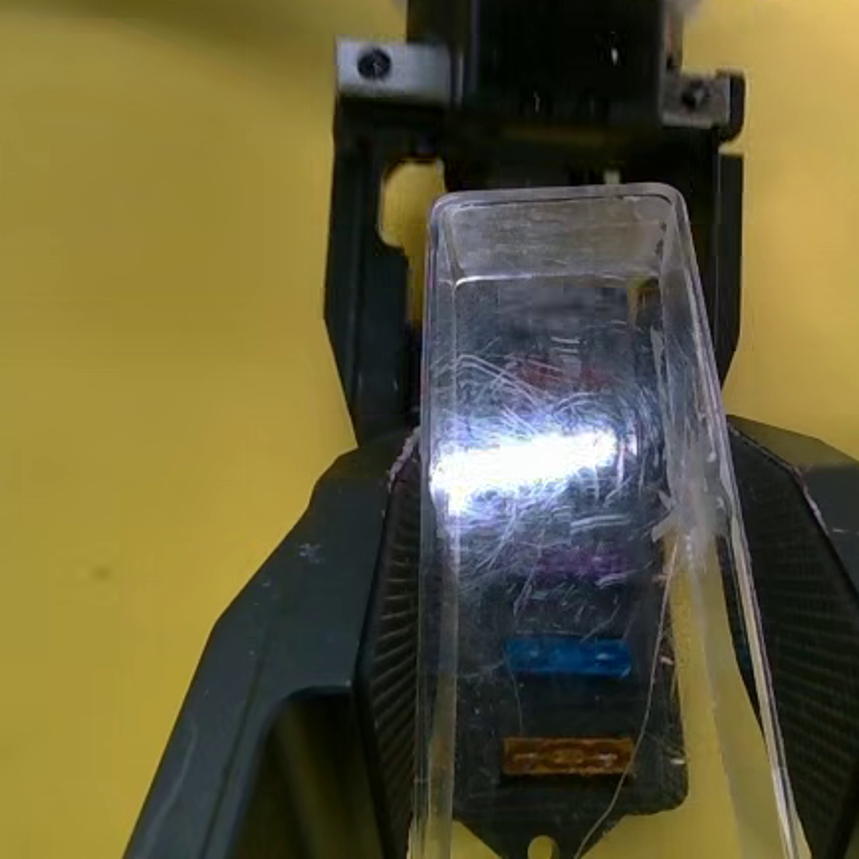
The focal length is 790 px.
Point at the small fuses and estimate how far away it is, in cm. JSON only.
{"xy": [570, 661], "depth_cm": 9.1}
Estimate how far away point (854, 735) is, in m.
0.06
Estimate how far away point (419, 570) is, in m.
0.09
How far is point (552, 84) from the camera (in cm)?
12.6
